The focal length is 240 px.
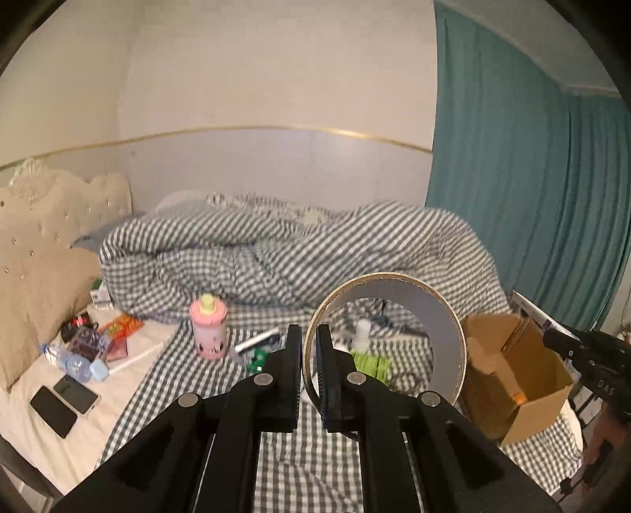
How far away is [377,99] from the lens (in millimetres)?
1085

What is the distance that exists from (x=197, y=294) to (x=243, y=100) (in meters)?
1.153

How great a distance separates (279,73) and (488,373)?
1562 millimetres

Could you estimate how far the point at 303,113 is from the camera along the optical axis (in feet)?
3.770

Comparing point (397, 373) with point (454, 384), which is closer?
point (454, 384)

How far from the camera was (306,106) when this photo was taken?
1130 millimetres

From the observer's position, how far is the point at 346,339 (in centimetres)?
62.8

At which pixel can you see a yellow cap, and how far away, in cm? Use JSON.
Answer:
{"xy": [208, 304], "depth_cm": 48.1}

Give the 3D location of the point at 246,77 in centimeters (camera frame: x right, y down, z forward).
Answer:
(-34.2, -111.1, 104.3)

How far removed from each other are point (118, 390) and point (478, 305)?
0.983 m

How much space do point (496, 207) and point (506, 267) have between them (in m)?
0.616

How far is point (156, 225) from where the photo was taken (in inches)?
20.88

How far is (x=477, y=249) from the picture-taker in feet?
2.103

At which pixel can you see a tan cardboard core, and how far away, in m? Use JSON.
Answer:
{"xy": [389, 339], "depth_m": 0.627}

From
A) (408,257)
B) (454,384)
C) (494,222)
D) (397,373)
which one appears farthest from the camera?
(494,222)

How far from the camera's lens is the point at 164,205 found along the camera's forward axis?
1112mm

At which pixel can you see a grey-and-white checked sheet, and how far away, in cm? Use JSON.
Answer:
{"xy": [178, 379], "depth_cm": 44.0}

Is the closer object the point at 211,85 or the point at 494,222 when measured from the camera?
the point at 211,85

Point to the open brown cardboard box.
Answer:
(517, 375)

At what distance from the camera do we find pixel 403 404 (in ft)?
0.223

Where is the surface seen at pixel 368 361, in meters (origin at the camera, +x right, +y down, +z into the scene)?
(0.144, 0.210, 0.520)
